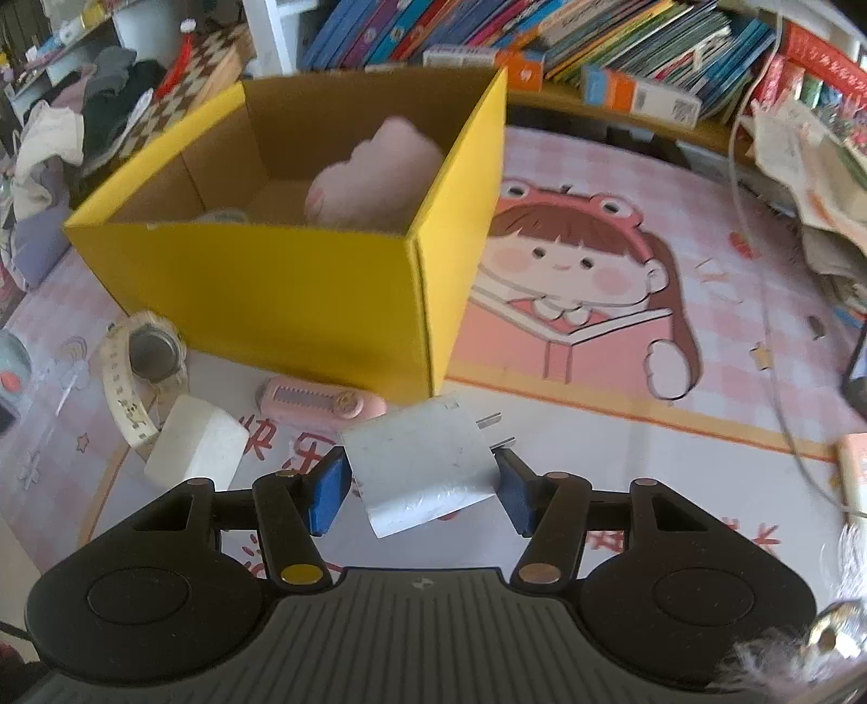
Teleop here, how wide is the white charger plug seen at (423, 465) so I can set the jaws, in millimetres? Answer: 43 millimetres
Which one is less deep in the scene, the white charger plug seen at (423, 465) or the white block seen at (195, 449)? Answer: the white charger plug
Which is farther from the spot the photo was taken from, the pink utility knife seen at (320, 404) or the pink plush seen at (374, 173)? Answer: the pink plush
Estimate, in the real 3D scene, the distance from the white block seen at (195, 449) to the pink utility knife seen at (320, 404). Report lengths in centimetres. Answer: 6.9 centimetres
